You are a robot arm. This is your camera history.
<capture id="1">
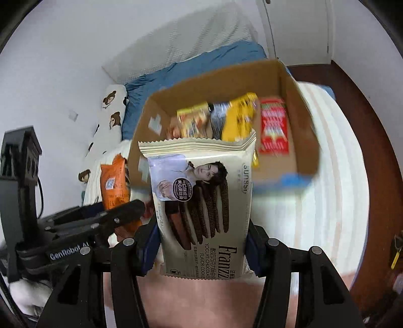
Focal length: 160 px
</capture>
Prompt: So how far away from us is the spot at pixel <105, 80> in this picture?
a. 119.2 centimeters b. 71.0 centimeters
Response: a

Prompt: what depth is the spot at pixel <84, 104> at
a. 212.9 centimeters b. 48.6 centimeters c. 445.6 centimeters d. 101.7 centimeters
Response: d

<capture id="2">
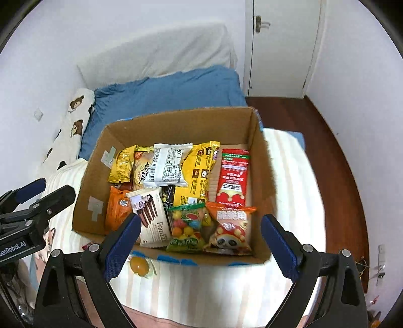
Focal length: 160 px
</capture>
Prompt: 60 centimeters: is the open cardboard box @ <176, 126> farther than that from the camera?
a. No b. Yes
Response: a

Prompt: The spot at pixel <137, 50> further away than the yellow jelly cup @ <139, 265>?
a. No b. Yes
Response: b

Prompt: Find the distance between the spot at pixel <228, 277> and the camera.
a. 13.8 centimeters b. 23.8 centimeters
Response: b

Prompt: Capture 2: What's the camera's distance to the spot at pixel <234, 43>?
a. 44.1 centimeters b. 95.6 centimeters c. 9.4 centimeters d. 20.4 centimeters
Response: b

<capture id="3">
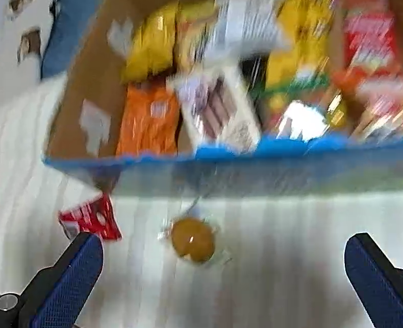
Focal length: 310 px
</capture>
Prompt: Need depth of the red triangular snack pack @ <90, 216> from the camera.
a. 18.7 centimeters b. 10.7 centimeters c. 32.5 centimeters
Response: c

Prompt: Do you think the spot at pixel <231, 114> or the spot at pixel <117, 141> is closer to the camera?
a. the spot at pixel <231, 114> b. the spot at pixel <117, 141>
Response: a

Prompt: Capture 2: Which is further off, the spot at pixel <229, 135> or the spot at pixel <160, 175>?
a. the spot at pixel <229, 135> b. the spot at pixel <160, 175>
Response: a

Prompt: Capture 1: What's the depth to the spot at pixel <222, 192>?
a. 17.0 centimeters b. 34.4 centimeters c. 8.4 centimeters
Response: c

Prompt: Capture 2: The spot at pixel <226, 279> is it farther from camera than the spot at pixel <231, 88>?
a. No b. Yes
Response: a

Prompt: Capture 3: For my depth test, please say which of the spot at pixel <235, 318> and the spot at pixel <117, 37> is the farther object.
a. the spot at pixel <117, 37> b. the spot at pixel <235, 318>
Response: a

